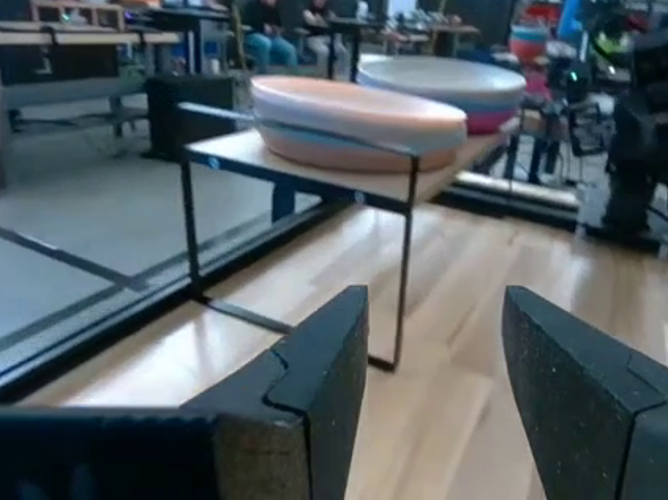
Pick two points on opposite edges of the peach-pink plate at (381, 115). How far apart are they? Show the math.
Actual size ~ 16.8 cm
Edges: (255, 114), (465, 142)
Size in the image = sqrt((465 - 255)**2 + (142 - 114)**2) = 212 px
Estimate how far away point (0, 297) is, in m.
1.884
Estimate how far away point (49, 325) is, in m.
1.761
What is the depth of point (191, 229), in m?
0.447
